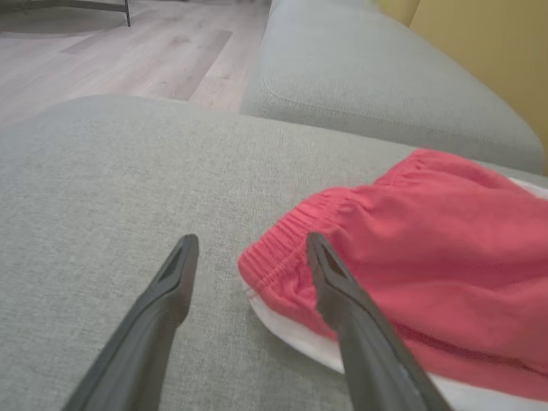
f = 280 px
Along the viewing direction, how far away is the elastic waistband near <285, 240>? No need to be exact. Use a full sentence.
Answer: The estimated depth of the elastic waistband near <285, 240> from the camera is 5 in.
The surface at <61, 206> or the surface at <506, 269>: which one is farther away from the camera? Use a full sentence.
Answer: Of the surface at <61, 206> and the surface at <506, 269>, the one with the larger depth is the surface at <61, 206>.
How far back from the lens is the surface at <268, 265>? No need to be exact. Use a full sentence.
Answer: From where the picture was taken, the surface at <268, 265> is about 5 in away.
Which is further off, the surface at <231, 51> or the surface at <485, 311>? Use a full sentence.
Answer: Checking the surface at <231, 51> against the surface at <485, 311>, the farther from the camera turns out to be the surface at <231, 51>.
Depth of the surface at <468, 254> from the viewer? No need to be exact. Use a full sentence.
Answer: From where the picture was taken, the surface at <468, 254> is about 5 in away.
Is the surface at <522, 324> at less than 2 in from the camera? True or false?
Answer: false
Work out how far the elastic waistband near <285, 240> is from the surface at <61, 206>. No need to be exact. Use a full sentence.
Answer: The estimated distance from the surface at <61, 206> to the elastic waistband near <285, 240> is 6 in.
